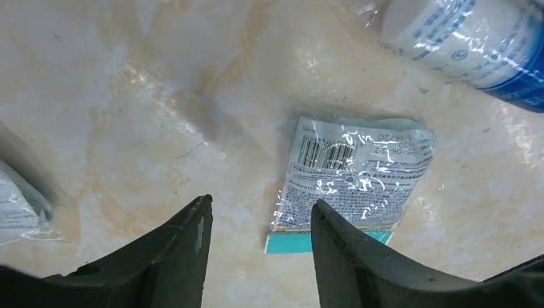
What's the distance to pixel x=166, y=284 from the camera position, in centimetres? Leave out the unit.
7.7
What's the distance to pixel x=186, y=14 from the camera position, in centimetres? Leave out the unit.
13.2
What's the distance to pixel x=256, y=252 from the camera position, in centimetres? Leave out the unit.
21.4
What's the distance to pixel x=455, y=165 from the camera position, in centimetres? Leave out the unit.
19.0
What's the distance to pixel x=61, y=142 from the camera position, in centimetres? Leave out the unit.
15.6
